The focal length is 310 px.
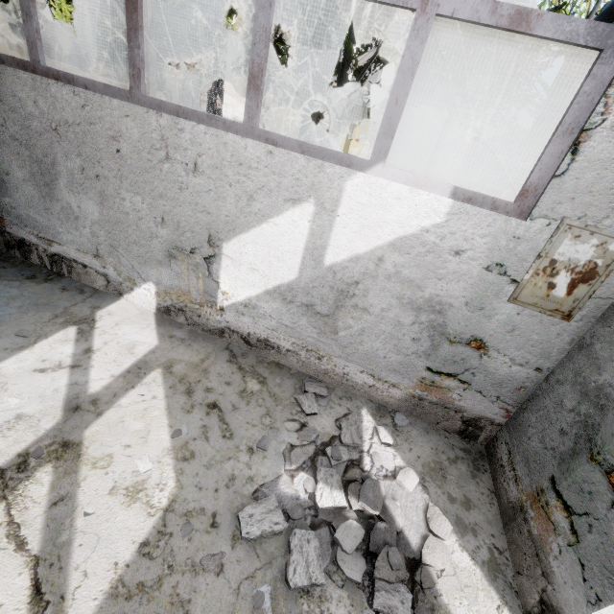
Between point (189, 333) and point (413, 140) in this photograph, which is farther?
point (413, 140)

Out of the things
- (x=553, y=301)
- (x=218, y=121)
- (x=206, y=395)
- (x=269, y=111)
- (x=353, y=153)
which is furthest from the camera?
(x=353, y=153)

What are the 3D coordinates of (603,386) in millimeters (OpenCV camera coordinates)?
(2443, 651, 2525)

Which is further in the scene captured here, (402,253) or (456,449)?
(456,449)

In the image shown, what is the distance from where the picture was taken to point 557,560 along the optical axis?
2.36 metres

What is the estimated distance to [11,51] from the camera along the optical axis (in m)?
12.0

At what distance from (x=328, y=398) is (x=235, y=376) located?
1.21 meters

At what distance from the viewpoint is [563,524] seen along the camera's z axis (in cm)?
243

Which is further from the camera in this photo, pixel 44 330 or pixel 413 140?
pixel 413 140

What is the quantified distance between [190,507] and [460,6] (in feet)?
14.4

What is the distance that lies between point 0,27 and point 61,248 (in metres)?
14.2

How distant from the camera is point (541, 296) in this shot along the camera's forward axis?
9.47ft

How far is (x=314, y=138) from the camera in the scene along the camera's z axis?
133ft

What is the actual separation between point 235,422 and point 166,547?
1.19 metres

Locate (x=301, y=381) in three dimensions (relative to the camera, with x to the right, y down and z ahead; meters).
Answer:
(-0.07, 0.98, 4.07)

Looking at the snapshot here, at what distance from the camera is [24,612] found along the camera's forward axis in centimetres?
189

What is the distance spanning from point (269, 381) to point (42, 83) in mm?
4275

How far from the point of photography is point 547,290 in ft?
9.34

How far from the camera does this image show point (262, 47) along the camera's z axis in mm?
2705

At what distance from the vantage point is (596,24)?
2.08 metres

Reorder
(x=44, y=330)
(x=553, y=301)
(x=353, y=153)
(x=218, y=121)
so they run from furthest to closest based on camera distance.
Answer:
(x=353, y=153) → (x=44, y=330) → (x=218, y=121) → (x=553, y=301)

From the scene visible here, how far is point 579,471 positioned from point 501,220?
2153 millimetres

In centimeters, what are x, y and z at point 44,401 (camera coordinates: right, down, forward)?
(-259, 93, 303)
